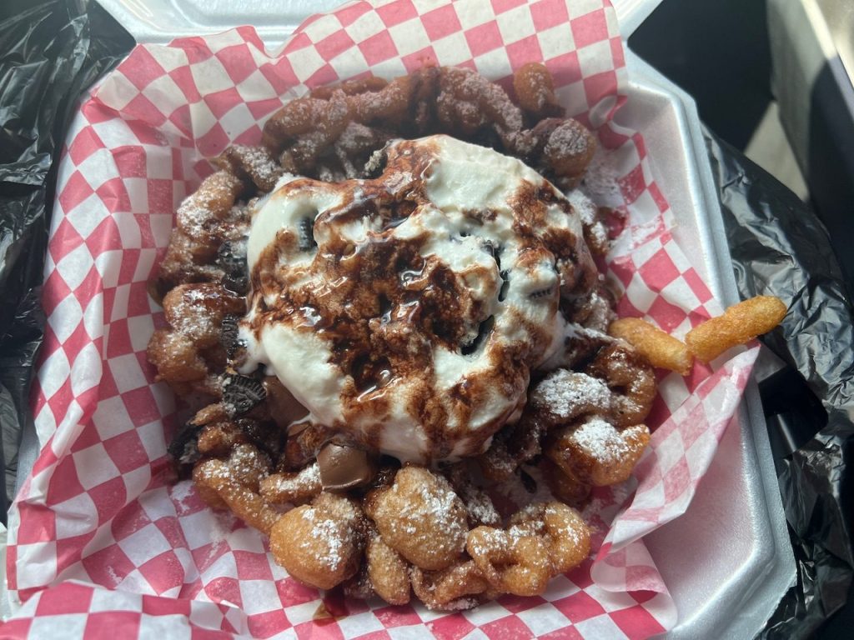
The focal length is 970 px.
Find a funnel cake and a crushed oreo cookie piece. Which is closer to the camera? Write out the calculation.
Funnel cake: at (404, 337), depth ≈ 29.7 cm
Crushed oreo cookie piece: at (234, 265), depth ≈ 33.5 cm
Compare the depths: 29.7 < 33.5
Closer to the camera: funnel cake
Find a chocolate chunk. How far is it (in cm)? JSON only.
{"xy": [344, 467], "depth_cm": 30.7}
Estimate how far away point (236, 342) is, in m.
0.324
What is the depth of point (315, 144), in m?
0.346
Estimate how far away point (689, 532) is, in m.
0.310
